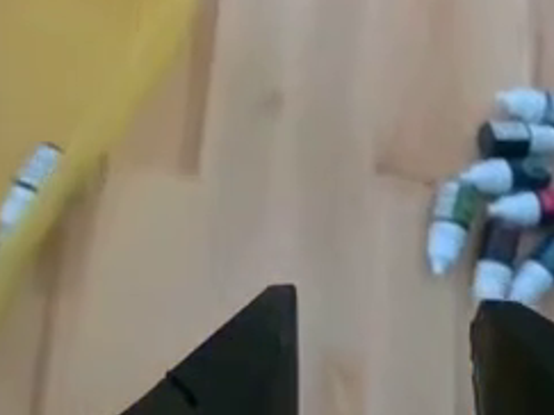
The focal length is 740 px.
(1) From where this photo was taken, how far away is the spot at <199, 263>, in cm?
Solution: 35.0
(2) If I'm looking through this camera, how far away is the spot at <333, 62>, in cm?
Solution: 39.3
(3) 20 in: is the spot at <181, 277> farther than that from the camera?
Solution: no
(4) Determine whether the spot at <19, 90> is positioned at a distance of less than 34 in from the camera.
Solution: yes
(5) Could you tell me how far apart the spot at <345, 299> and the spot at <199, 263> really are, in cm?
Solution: 7.1
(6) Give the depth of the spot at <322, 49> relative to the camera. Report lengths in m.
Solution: 0.394
